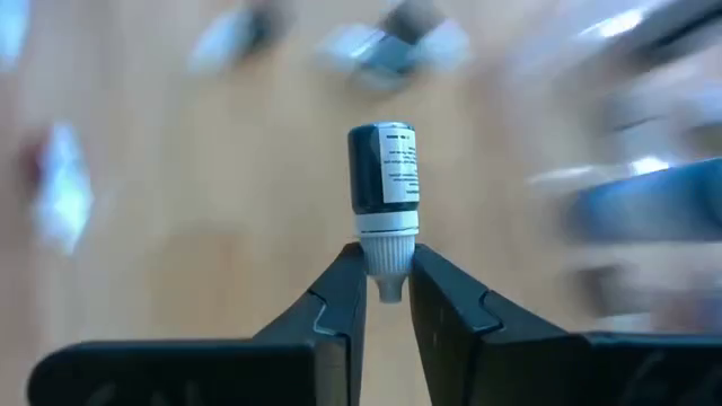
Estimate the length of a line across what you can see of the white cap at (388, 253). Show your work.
Physical size ~ 2.4 cm
Edges: (386, 213), (392, 302)
Size in pixels = sqrt((392 - 386)**2 + (302 - 213)**2) = 89 px
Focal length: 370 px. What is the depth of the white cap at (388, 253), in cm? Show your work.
Depth = focal length * physical size / size in pixels = 370 * 2.4 / 89 = 10.0 cm
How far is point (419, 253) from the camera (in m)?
0.099
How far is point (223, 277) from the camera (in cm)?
17.8
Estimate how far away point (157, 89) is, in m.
0.185
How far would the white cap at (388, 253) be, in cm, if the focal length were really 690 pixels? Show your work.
Depth = focal length * physical size / size in pixels = 690 * 2.4 / 89 = 18.6 cm
